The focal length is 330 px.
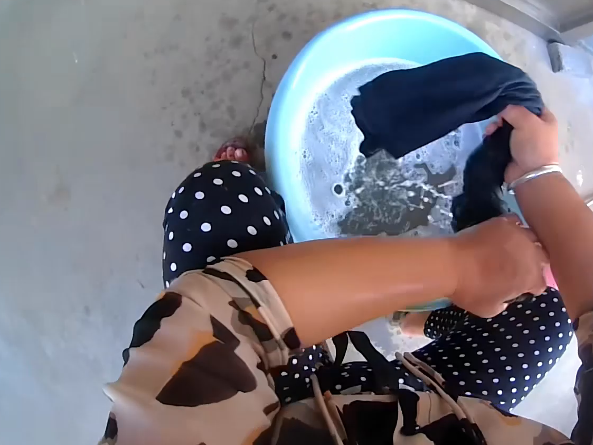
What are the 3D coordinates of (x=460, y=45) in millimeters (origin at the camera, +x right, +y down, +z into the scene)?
(297, -356, 510)

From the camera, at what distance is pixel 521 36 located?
0.73 metres

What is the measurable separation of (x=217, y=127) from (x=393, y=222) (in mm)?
418

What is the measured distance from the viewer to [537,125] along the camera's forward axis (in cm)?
22.6

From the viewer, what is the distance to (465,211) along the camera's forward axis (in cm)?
31.1

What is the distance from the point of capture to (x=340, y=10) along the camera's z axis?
2.191ft

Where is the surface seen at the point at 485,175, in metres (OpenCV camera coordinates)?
(0.191, -0.050, 0.291)

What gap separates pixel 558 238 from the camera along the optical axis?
22.2cm

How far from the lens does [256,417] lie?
0.15 meters

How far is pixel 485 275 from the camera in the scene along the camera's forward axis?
226 millimetres

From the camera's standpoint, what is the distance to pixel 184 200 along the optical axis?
24.5cm

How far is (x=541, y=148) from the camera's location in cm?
22.5

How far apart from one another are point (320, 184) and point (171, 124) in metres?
0.34

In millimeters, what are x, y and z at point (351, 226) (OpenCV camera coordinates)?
(110, 7, 642)
